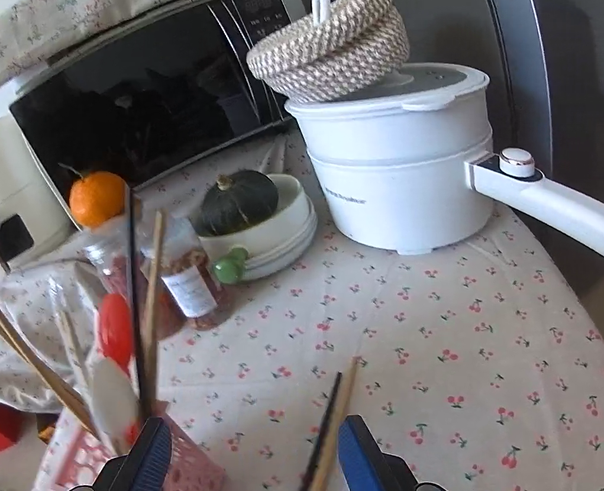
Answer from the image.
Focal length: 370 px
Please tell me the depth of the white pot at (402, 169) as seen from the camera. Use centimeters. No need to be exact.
I'd estimate 33cm.
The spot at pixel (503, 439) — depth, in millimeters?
Close to 206mm.
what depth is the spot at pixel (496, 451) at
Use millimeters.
Around 201mm.
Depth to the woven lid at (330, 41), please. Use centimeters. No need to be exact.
I'd say 29cm.
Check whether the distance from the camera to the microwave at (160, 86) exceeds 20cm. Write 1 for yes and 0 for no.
1
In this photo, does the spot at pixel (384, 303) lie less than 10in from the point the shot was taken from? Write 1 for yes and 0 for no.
0
